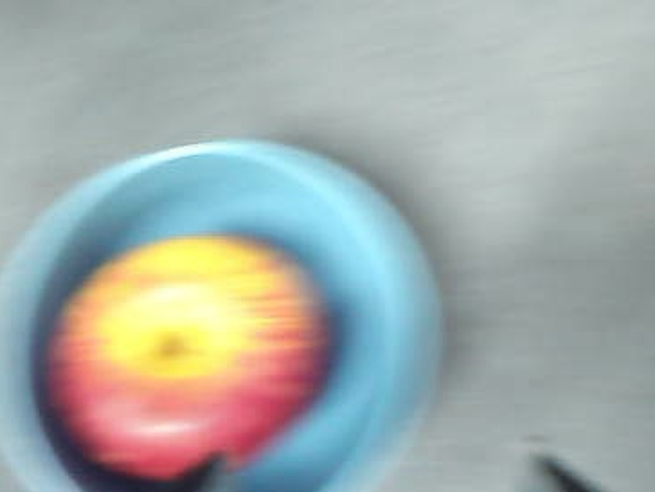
Q1. Find the difference in distance from the camera, the surface at (306,233) versus the apple seen at (188,357). [cm]
A1. Roughly 5.6 cm farther from the camera.

Q2. What's the z-distance of the surface at (600,152) from the camera in cm?
A2. That's 30.2 cm.

Q3. the depth at the bowl seen at (371,319) in cm?
A3. The camera is 27.5 cm from the bowl seen at (371,319).

Q4. What's the camera depth reading for the surface at (263,112) in cm?
A4. Maybe 30.5 cm.

Q5. How far does the surface at (619,186) lie from the point of view of this shot in cm?
A5. The depth is 30.0 cm.

Q6. Next, the distance between the surface at (335,291) and the bowl seen at (371,319). [cm]
A6. It comes to 1.8 cm.

Q7. How far back from the lens is the surface at (335,291) in cm?
A7. 28.5 cm from the camera.

